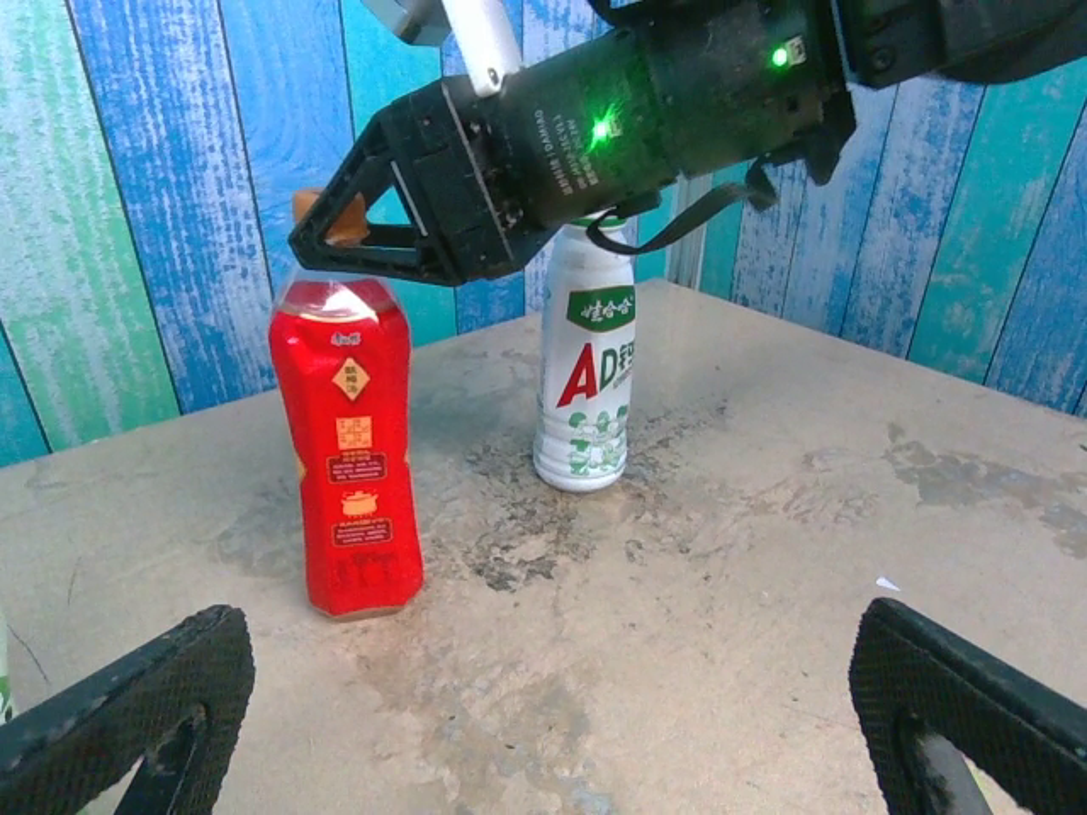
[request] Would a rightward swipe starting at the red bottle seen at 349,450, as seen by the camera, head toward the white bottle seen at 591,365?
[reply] Yes.
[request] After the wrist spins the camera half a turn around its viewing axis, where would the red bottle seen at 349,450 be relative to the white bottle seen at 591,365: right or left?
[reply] Right.
